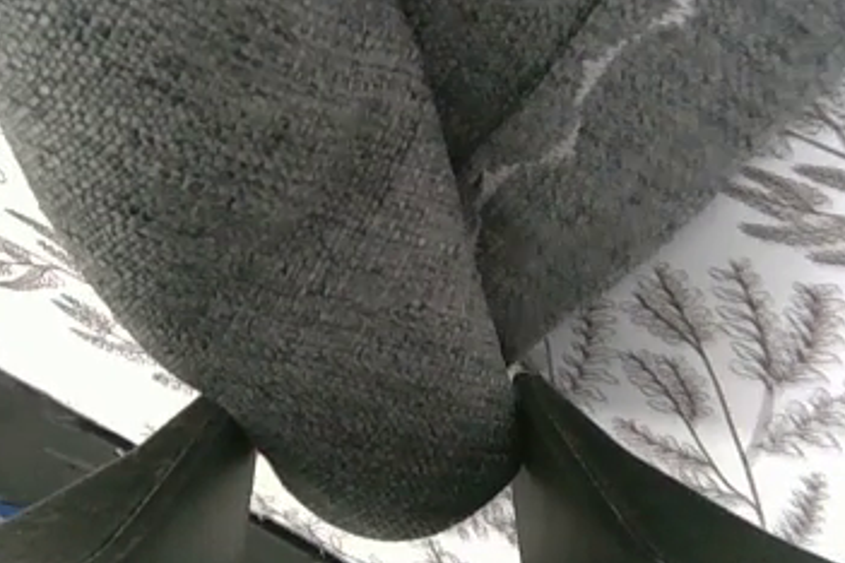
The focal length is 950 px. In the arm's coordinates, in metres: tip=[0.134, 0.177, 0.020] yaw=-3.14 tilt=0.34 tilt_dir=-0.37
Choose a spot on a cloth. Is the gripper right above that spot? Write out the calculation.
Cloth: pixel (376, 10)
Going straight down, the gripper lands at: (382, 396)
Error right in the picture ≈ 0.003 m
Error up in the picture ≈ 0.071 m
Picture right, in the arm's axes = (cos(yaw), sin(yaw)) = (cos(-3.14), sin(-3.14)) = (-1.000, -0.002)
Picture up, in the arm's axes = (-sin(yaw), cos(yaw)) = (0.002, -1.000)
Move = error right × picture right + error up × picture up = 0.003 × (-1.000, -0.002) + 0.071 × (0.002, -1.000) = (-0.003, -0.071) m
New position = tip + move = (0.134, 0.177) + (-0.003, -0.071) = (0.131, 0.106) m
Distance to move = √((-0.003)² + (-0.071)²) = 0.071 m
Lined up (within 0.02 m)? 0.071 ≥ 0.02, so no
